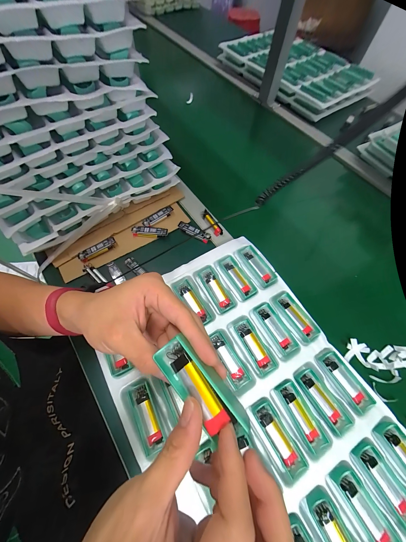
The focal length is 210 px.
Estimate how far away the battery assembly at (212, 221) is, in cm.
44.2
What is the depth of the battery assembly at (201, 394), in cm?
15.2
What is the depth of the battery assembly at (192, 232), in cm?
43.2
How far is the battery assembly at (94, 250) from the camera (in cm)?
39.3
